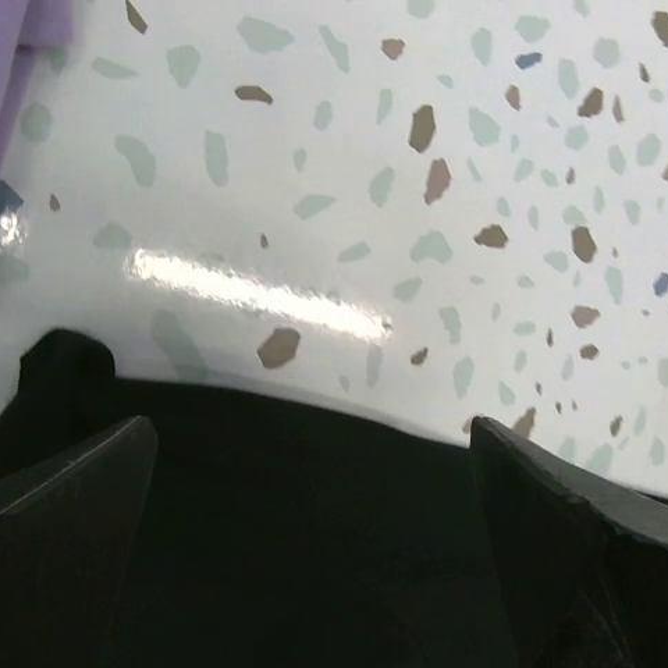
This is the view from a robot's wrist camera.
Q1. Can you tell me the distance from the gripper's fingers to the black cloth @ (311,536)? In cm, please. Roughly is fine.
A1. 9 cm in a straight line.

